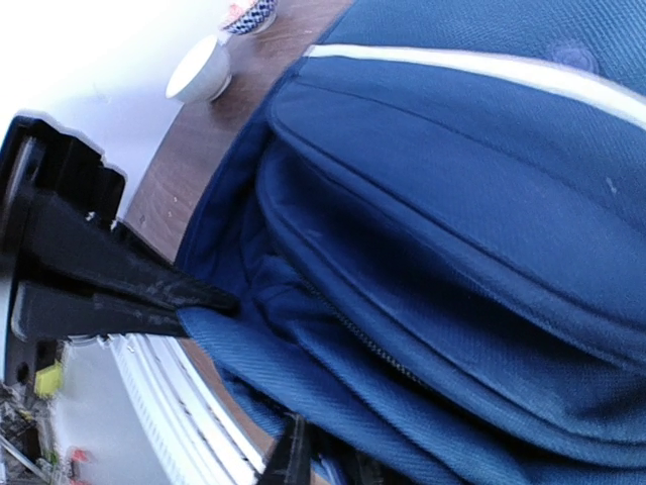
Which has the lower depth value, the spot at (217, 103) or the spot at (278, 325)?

spot at (278, 325)

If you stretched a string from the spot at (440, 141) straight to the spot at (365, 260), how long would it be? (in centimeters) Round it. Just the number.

4

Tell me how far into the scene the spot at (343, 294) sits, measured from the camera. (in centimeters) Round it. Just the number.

9

